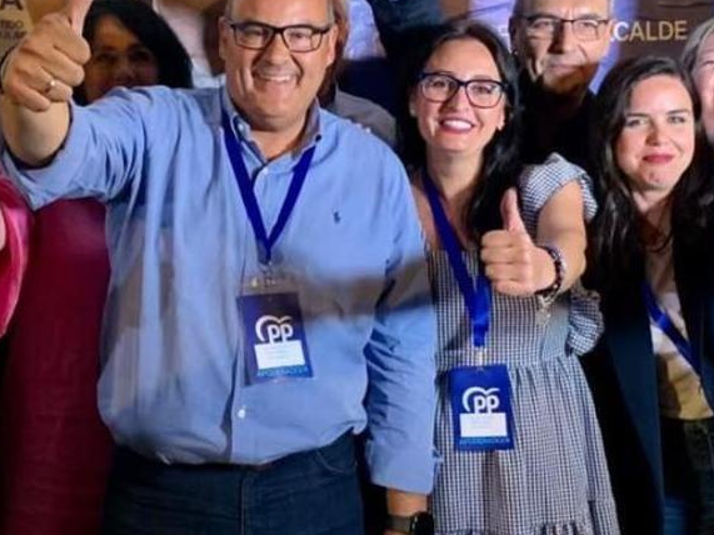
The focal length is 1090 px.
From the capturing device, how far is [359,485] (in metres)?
2.00

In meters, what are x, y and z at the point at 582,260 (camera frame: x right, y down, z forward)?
(0.39, -0.01, 1.91)

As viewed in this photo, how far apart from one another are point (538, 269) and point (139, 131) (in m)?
0.68

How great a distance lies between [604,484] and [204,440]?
788 millimetres

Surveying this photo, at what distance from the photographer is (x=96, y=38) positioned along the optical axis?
7.59 ft

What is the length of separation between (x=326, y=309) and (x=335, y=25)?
0.50 metres

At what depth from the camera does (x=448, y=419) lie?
2.04 m

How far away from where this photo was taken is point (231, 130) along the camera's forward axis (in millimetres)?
1858

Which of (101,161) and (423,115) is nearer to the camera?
(101,161)

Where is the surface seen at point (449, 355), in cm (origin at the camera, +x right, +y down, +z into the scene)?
(17, 16, 204)

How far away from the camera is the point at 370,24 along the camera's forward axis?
2.67 metres

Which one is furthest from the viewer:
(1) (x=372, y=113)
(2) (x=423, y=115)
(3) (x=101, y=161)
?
(1) (x=372, y=113)

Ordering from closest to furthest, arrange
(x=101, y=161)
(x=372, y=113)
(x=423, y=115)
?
(x=101, y=161), (x=423, y=115), (x=372, y=113)

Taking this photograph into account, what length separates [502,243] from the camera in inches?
67.7

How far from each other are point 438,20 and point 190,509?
1164 millimetres

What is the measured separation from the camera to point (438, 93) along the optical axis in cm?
200

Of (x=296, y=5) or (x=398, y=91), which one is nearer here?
(x=296, y=5)

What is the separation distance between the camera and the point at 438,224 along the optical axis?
81.0 inches

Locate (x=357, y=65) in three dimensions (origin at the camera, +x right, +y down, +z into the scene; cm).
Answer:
(0, -49, 265)

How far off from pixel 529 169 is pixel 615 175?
19 cm

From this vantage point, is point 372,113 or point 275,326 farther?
point 372,113

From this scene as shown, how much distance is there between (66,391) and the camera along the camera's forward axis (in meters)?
2.08

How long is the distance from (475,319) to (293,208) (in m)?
0.41
